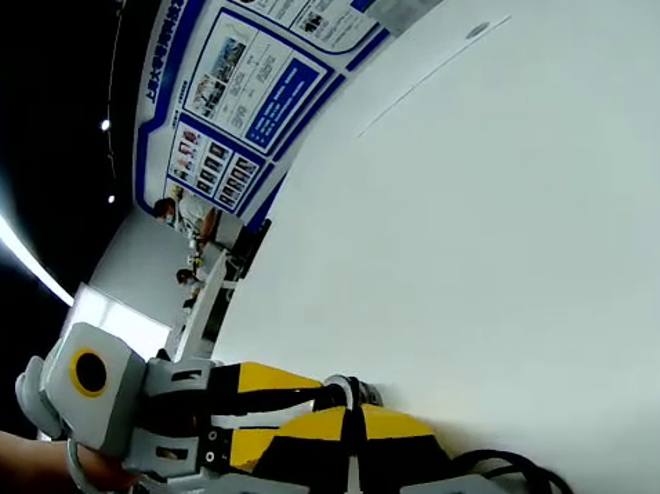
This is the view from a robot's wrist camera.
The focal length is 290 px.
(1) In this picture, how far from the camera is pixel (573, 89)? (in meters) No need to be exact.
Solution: about 0.1m
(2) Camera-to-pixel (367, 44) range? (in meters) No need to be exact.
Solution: about 1.7m
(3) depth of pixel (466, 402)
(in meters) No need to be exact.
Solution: about 0.1m
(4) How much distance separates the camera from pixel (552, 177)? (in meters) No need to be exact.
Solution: about 0.1m
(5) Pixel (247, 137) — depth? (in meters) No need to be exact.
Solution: about 2.6m
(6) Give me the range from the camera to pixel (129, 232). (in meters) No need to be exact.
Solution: about 4.0m
